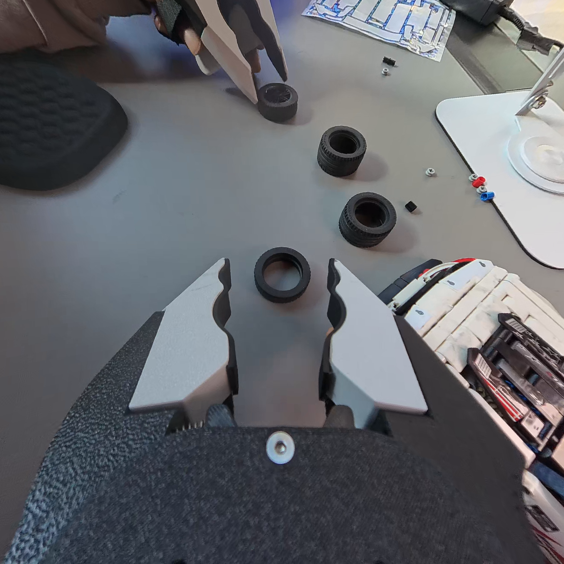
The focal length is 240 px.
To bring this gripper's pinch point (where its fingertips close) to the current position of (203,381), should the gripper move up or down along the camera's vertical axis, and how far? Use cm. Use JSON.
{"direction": "down", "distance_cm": 4.2}

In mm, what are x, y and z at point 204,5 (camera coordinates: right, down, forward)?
(-64, -226, 193)

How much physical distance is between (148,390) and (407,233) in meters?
0.225

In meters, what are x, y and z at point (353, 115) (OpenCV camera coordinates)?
(0.080, -0.187, 0.266)

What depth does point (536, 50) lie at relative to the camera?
0.346 meters

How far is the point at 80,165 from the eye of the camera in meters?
0.205

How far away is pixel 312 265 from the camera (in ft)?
0.643

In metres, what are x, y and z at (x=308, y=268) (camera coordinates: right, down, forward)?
(0.020, -0.011, 0.180)

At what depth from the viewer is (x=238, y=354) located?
167 mm

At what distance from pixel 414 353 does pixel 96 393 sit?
93 millimetres

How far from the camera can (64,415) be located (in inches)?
5.75

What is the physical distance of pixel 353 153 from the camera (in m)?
0.215

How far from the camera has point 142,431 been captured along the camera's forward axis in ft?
0.182

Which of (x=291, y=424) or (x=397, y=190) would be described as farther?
(x=397, y=190)

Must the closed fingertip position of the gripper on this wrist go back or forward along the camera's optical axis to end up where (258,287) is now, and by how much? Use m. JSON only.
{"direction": "forward", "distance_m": 0.025}

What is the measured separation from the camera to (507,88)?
30.7 centimetres

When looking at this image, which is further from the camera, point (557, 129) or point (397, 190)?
point (557, 129)

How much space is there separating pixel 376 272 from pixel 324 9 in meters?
0.405

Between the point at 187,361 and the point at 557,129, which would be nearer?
the point at 187,361

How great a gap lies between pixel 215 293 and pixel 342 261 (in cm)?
12.8

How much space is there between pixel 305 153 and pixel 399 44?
248mm

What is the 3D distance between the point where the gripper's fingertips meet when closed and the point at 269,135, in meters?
0.166

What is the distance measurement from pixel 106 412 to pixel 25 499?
0.150m

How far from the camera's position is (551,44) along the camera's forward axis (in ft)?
1.140

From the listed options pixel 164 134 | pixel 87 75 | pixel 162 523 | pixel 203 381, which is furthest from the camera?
pixel 87 75

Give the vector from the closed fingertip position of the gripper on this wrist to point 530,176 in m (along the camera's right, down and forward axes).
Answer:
(0.252, -0.093, 0.088)

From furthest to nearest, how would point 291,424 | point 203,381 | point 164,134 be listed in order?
point 164,134 → point 291,424 → point 203,381
